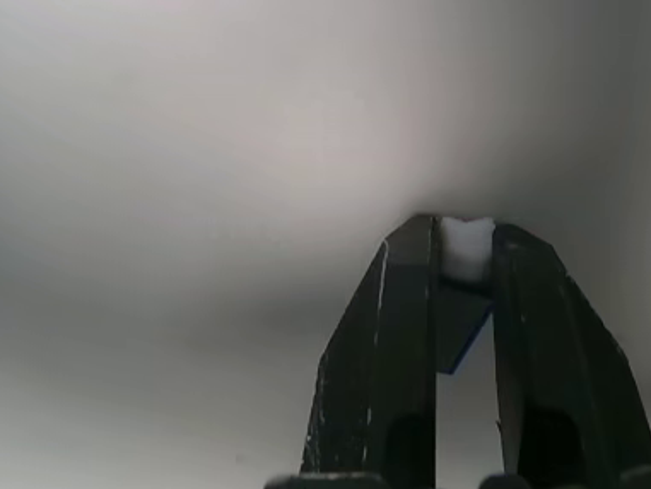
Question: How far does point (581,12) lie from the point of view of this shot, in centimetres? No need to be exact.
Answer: 8 cm

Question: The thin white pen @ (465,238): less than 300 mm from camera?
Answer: yes

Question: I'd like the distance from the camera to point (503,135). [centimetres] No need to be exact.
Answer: 9 cm

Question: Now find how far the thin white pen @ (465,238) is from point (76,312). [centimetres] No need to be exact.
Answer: 7 cm

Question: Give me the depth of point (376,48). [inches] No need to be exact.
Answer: 4 in

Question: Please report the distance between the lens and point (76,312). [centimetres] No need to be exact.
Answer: 13 cm

